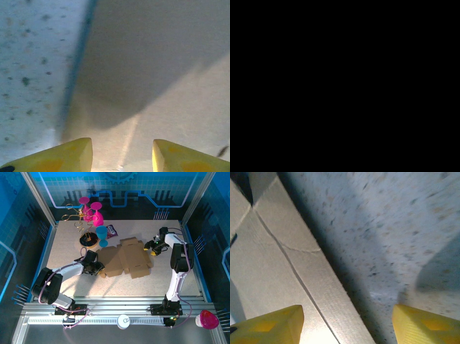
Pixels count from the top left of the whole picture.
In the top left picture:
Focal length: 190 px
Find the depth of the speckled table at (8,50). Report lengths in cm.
About 7.5 cm.
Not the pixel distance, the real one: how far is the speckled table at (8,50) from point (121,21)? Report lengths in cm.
About 5.2 cm.
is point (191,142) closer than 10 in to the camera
Yes.
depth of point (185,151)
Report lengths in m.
About 0.075 m.
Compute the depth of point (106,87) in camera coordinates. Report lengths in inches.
About 4.1 in.
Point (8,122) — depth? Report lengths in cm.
About 8.7 cm.
